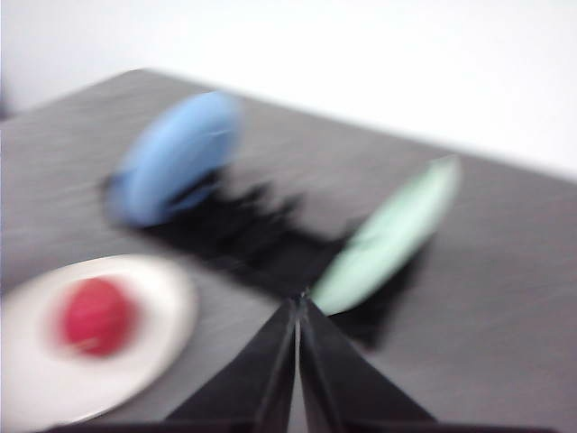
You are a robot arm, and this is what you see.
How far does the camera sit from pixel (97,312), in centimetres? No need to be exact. 39 cm
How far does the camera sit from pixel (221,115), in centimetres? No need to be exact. 50 cm
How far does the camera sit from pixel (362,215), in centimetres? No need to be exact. 62 cm
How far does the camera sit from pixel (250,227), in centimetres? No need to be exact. 57 cm
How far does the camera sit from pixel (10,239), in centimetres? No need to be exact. 57 cm
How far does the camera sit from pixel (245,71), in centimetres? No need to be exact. 95 cm
